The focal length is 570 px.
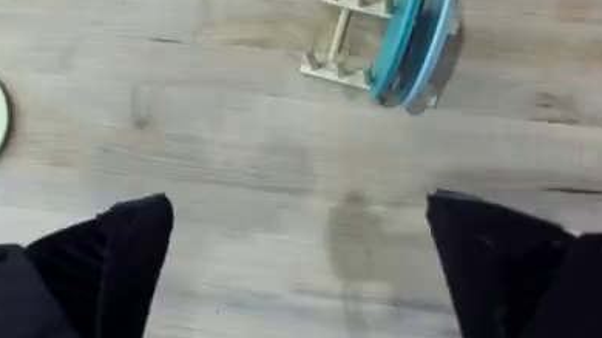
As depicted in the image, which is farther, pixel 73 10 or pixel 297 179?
pixel 73 10

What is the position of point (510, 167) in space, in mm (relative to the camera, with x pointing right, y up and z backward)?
(186, 1, -505)

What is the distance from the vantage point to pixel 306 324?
1.706ft

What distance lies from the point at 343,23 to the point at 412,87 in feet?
0.424

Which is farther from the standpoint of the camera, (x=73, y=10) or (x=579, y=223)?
(x=73, y=10)

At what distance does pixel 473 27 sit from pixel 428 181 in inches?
5.80

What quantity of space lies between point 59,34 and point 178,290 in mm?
286

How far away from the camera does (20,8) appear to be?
1.899 ft

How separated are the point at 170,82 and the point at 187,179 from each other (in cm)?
9.8

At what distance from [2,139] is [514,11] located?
51.2 cm

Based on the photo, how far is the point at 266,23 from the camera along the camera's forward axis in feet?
1.783

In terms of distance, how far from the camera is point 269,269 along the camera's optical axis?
528 millimetres

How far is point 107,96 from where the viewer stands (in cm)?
56.0

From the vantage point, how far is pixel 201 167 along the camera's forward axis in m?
0.543

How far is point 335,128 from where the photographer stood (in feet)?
1.734

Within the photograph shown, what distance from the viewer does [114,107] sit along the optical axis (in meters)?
0.558

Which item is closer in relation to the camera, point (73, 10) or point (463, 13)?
point (463, 13)

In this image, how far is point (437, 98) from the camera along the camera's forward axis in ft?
1.684

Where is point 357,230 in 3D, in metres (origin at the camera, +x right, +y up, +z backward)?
(0.052, -0.057, -0.519)

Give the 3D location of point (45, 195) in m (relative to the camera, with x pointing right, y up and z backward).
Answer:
(-0.255, -0.026, -0.562)

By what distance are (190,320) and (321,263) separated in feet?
0.447
